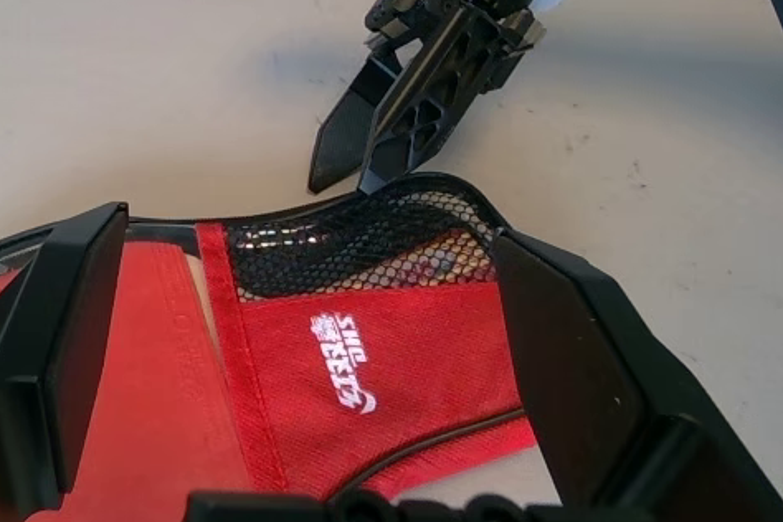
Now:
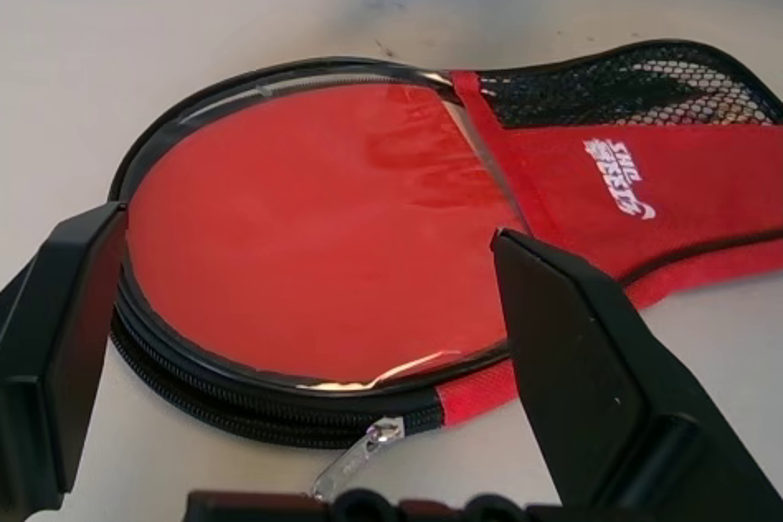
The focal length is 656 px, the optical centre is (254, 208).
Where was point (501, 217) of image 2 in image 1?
[217, 418]
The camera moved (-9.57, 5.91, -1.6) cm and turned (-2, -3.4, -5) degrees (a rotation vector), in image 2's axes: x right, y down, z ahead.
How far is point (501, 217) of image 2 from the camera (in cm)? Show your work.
Match in image 1: (217, 418)
Lens distortion: small
Corrected for the turn = (217, 418) rotated by (2, 3.4, 5) degrees = (239, 390)
Disparity in x = 239 - 501 = -262 px
Pixels from centre = 239 - 254 = -15 px
Depth = (focal length · move right - pixels from centre · move ahead) / disparity = (656 · (-9.57) - (-15) · (-1.6)) / (-262) = (-6277.92 - 24) / (-262) = -6301.92 / (-262) = 24.1 cm
